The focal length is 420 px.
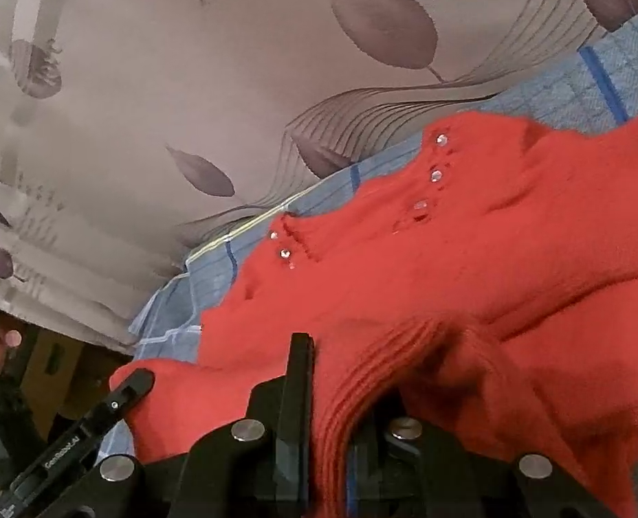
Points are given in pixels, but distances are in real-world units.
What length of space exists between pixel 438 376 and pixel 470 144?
0.172 m

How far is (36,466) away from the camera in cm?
22.2

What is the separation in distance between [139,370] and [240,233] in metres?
0.221

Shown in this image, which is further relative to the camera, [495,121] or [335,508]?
[495,121]

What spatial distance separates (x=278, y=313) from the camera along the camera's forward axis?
34.7cm

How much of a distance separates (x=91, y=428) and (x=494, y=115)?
1.122ft

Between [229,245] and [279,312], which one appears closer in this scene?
[279,312]

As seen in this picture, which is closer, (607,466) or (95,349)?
(607,466)

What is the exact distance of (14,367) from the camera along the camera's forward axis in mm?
1015

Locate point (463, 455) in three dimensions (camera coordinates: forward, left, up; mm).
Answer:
(73, -28, -39)

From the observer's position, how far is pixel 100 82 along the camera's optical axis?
33.8cm

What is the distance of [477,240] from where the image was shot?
7.70 inches

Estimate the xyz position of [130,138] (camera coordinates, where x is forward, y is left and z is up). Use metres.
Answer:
(0.409, 0.202, 0.127)

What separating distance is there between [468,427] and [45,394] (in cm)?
128.3

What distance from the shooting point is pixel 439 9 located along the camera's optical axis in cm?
21.2

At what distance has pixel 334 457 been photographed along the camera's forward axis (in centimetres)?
8.0

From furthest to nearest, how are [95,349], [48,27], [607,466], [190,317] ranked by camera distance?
[95,349]
[190,317]
[48,27]
[607,466]

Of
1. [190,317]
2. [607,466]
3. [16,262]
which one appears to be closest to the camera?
[607,466]

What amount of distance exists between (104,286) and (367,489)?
819 millimetres

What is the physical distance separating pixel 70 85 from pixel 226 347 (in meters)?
0.305

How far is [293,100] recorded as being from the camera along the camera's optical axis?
0.315 m

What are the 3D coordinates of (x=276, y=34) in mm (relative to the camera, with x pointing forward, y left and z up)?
(248, 28, 146)

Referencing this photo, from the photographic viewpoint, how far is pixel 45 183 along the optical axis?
480 mm
